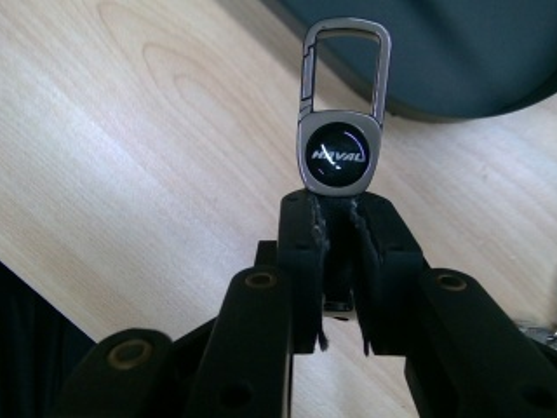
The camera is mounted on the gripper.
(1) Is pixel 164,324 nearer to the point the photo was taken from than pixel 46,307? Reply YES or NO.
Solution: YES
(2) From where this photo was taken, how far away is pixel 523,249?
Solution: ~0.198 meters
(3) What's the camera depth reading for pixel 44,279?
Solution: ~0.214 meters
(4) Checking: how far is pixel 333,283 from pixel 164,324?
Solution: ~0.149 meters
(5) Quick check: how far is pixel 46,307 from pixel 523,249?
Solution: ~0.325 meters
